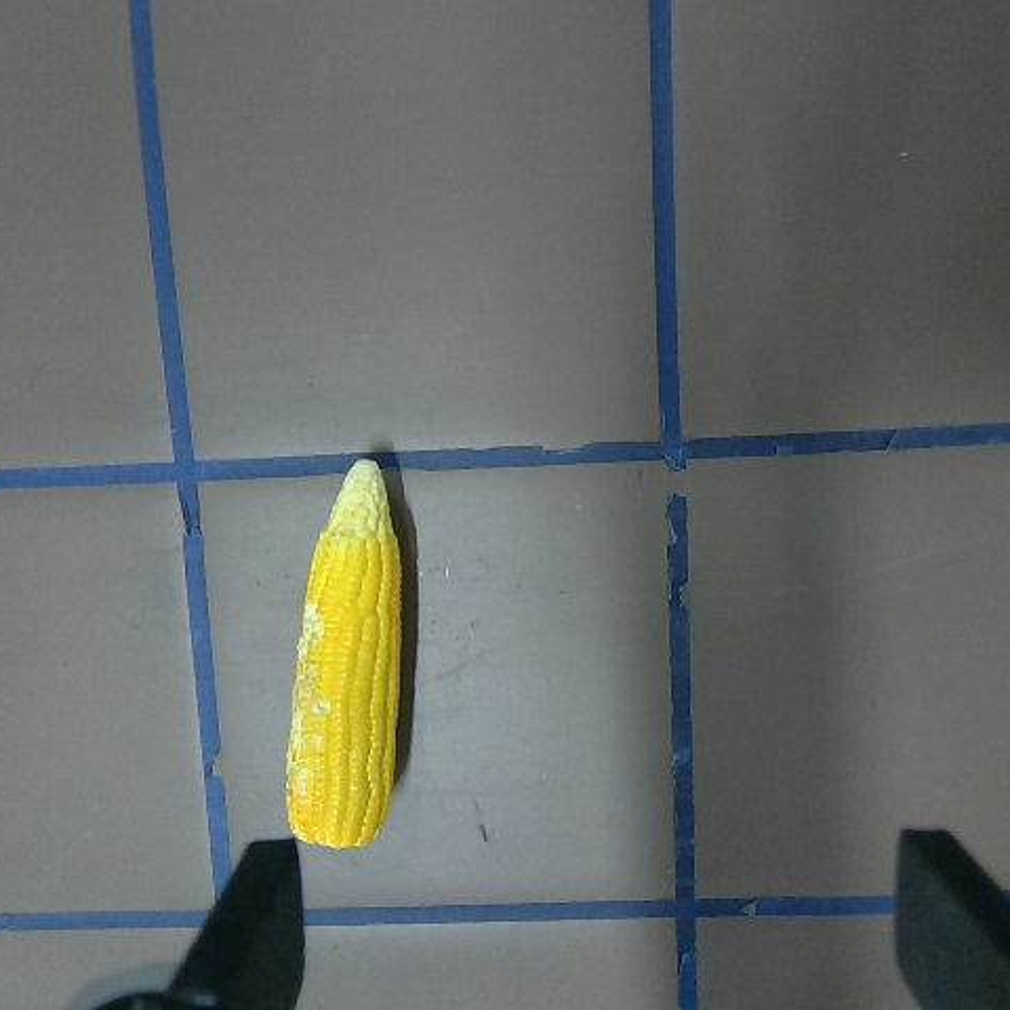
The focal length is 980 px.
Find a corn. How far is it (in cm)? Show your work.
Pixel: (344, 724)
Opposite edges: (335, 847), (362, 461)
Apparent size = √((362 − 335)² + (847 − 461)²) = 387 px
True size ≈ 18.0 cm
Distance = focal length × true size / apparent size = 980 × 18.0 / 387 = 45.6 cm
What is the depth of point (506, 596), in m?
0.483
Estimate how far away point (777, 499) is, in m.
0.470
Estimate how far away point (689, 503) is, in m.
0.472
